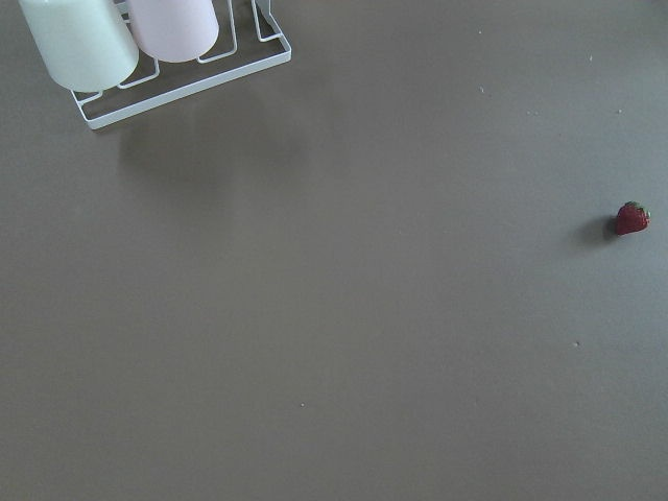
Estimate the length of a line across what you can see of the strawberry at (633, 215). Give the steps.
Physical size ≈ 3.2 cm
Edges: (633, 201), (633, 232)
Size in the image = 232 - 201 = 31 px
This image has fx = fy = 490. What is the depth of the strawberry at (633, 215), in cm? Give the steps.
Depth = focal length * physical size / size in the image = 490 * 3.2 / 31 = 50.6 cm
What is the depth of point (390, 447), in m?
0.43
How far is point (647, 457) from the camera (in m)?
0.46
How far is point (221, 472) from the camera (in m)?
0.41
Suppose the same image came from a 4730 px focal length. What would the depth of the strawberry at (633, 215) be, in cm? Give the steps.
Depth = focal length * physical size / size in the image = 4730 * 3.2 / 31 = 488.3 cm
